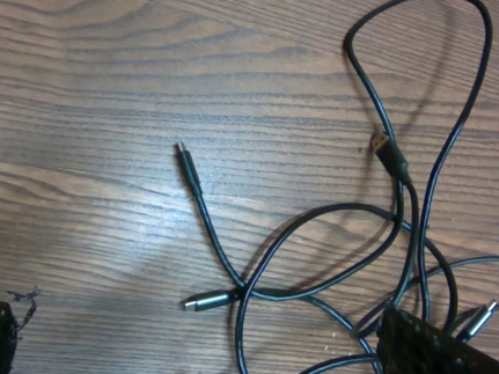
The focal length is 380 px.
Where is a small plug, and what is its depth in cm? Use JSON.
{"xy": [384, 148], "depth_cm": 28.1}
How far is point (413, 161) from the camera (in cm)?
29.4
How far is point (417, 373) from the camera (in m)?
0.079
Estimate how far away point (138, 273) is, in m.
0.235
